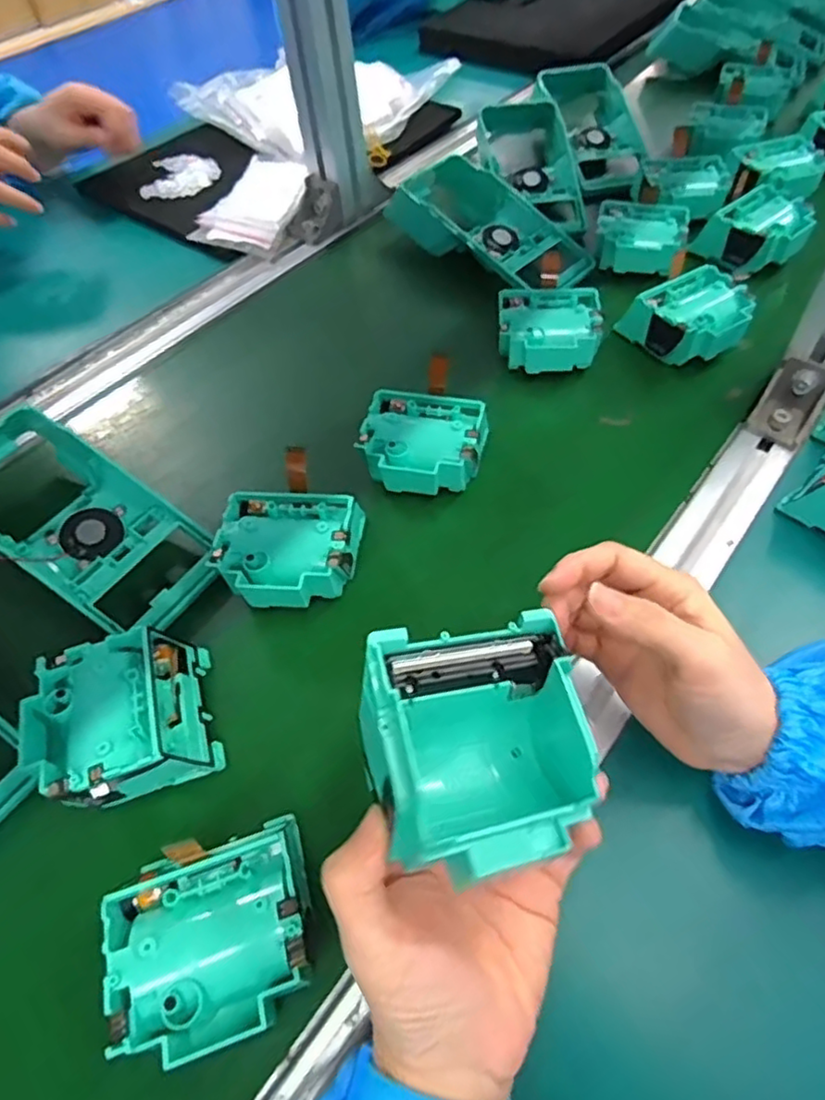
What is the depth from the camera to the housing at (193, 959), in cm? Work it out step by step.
Edges: (292, 816), (108, 1058)
Physical span across the view ≈ 12.7 cm
Span in the image = sqrt((292 - 108)^2 + (1058 - 816)^2) = 304 px
Focal length ≈ 640 px
Depth = focal length * physical span / span in the image = 640 * 12.7 / 304 = 26.7 cm
